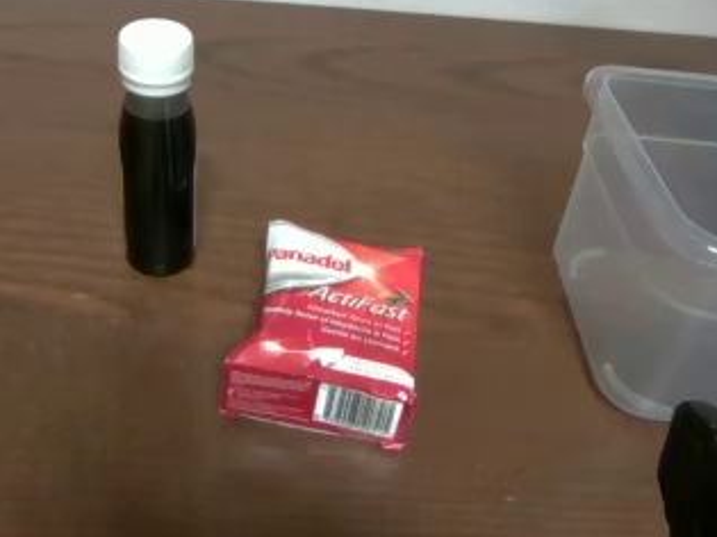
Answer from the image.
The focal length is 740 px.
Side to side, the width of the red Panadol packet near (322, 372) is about 59mm.
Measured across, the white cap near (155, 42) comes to 28mm.
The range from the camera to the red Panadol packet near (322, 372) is 266mm.
